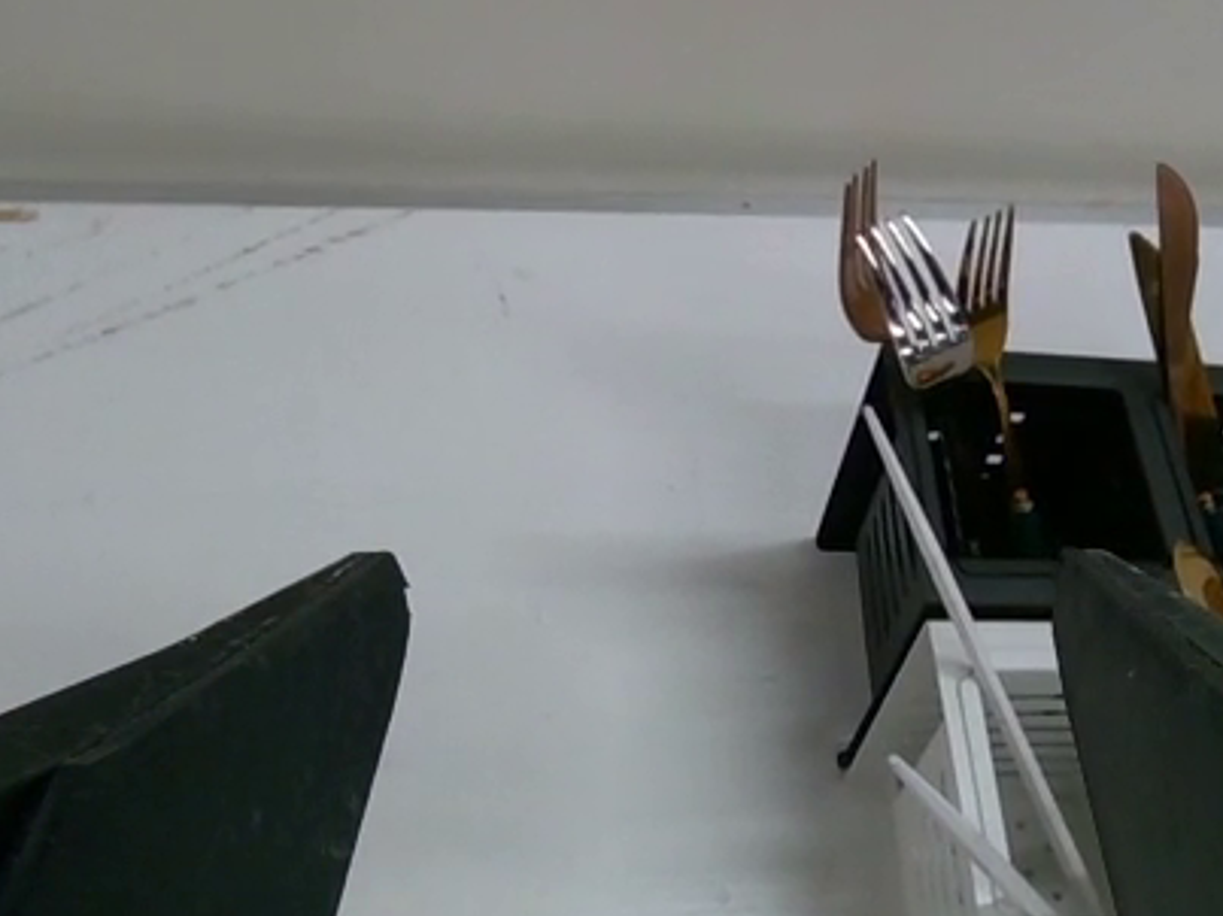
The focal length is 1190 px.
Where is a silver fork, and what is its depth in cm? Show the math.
Location: (930, 338)
Opposite edges: (893, 222), (944, 377)
Span in pixels = sqrt((944 - 893)**2 + (377 - 222)**2) = 163 px
True span ~ 5.4 cm
Distance = focal length * true span / span in pixels = 1190 * 5.4 / 163 = 39.4 cm
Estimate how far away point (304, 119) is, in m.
0.601
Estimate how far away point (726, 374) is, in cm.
57.2
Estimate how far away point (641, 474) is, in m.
0.530
